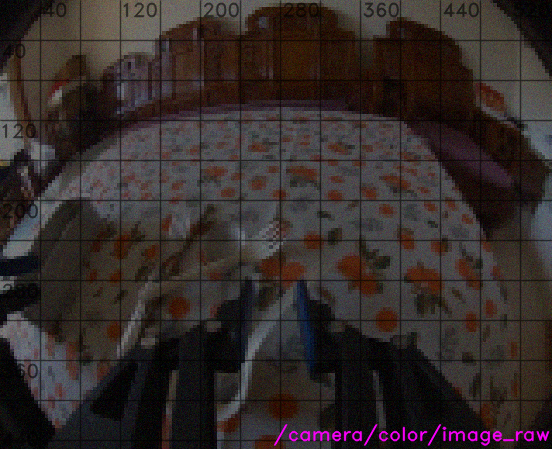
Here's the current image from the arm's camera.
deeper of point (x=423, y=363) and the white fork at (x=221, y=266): the white fork at (x=221, y=266)
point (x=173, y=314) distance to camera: 6.4 inches
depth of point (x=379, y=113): 21.5 inches
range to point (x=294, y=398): 4.5 inches
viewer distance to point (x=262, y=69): 37.5 inches
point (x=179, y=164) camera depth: 13.9 inches
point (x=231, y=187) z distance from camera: 11.0 inches
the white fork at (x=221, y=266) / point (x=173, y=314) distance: 2.5 inches
